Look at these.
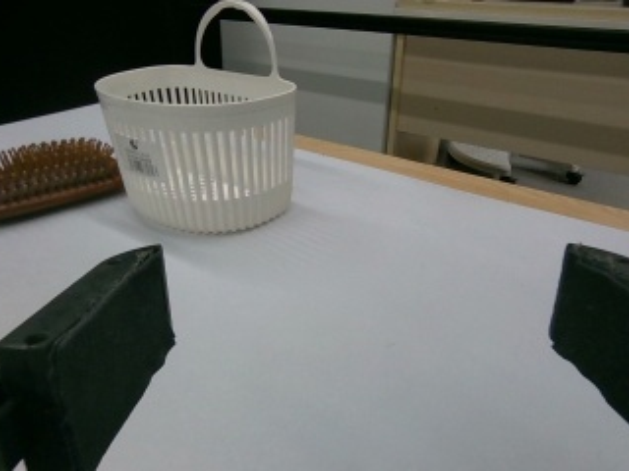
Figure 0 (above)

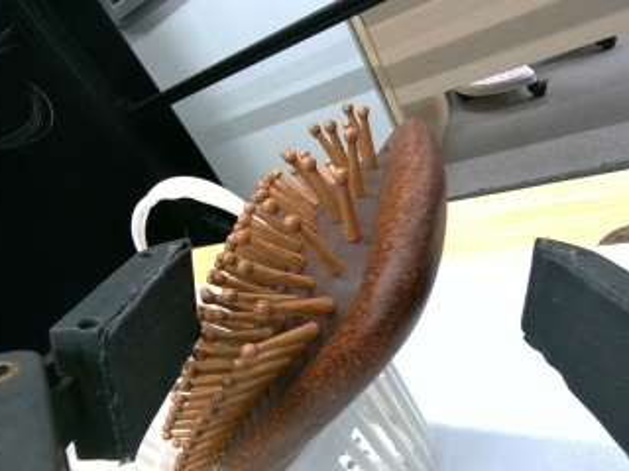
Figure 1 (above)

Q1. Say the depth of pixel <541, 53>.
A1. 112.7 centimetres

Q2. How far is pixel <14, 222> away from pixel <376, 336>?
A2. 143.9 centimetres

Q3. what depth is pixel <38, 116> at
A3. 127.1 centimetres

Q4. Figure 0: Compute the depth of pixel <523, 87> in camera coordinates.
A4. 125.6 centimetres

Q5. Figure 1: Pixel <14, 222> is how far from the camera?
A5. 122.2 centimetres

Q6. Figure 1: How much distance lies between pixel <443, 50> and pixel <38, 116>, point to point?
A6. 119.3 centimetres

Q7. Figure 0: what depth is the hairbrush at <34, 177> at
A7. 36.3 centimetres

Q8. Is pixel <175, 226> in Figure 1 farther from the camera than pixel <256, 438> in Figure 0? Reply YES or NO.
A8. YES

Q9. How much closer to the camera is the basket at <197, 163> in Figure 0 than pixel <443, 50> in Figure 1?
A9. 89.2 centimetres

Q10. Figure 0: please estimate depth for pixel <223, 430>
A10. 18.6 centimetres

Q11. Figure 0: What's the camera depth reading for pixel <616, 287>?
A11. 7.3 centimetres

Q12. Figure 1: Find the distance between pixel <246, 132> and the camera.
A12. 154.5 centimetres

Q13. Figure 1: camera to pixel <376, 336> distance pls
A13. 7.0 centimetres

